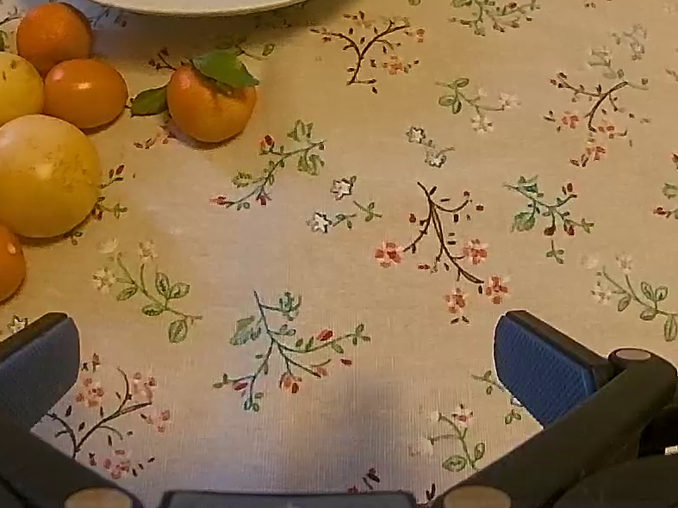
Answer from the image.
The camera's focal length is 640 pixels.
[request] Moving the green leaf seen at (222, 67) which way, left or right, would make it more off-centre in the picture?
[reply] Left
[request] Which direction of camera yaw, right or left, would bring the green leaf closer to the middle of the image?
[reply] Left
